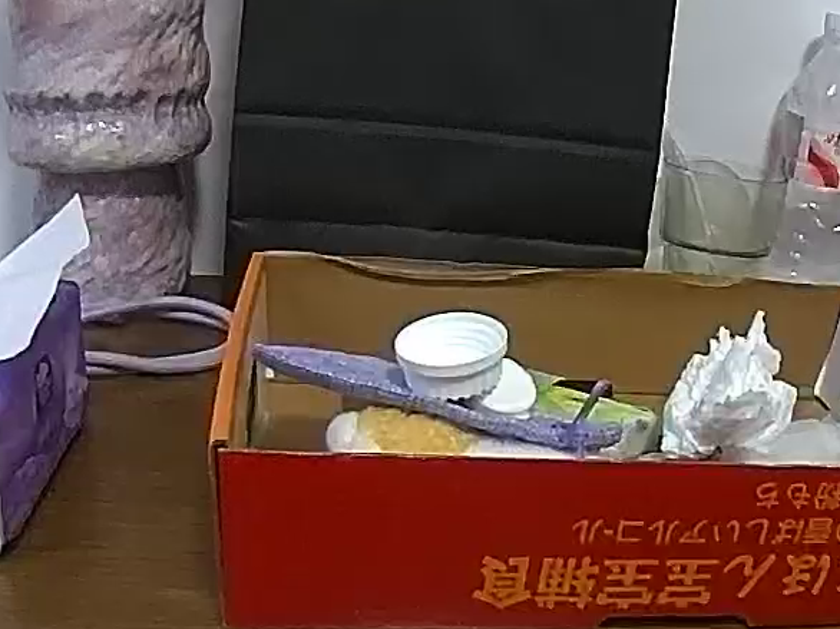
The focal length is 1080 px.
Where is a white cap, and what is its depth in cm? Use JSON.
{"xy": [450, 353], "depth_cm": 39.0}
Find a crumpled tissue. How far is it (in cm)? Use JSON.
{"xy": [724, 389], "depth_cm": 42.5}
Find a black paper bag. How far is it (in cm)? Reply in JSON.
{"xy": [457, 45], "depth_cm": 59.4}
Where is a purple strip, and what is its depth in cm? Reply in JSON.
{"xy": [357, 381], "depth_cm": 38.8}
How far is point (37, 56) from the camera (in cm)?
56.1
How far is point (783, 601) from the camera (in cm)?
39.4
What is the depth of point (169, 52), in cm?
58.6
